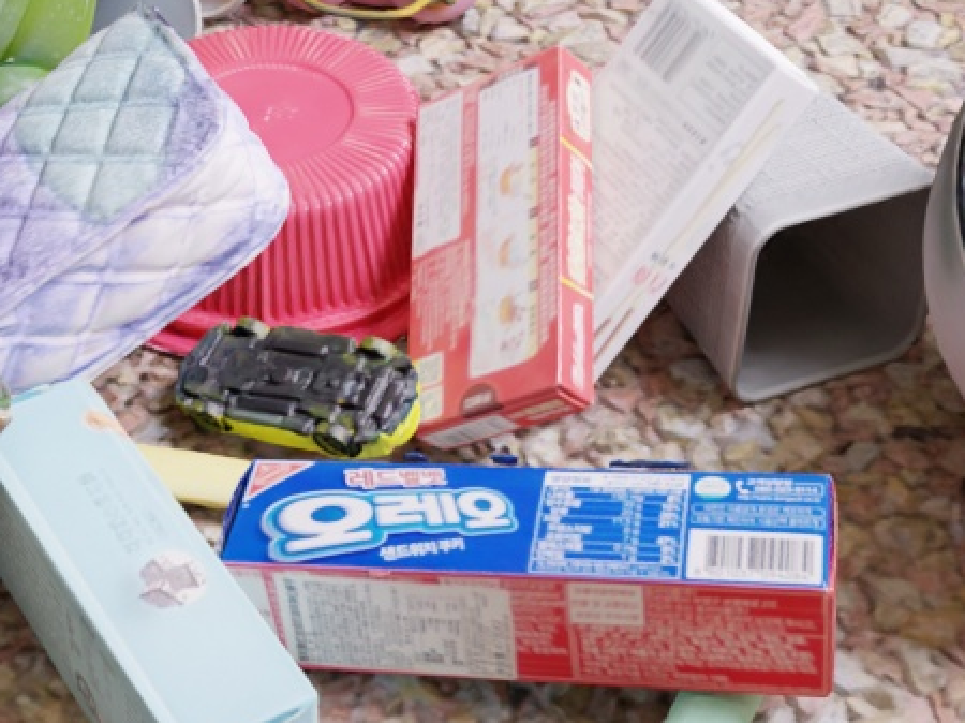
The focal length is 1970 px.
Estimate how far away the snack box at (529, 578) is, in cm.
67.6
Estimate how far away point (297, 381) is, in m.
0.76
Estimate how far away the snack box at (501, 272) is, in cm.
77.8
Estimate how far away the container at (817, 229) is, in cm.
81.1
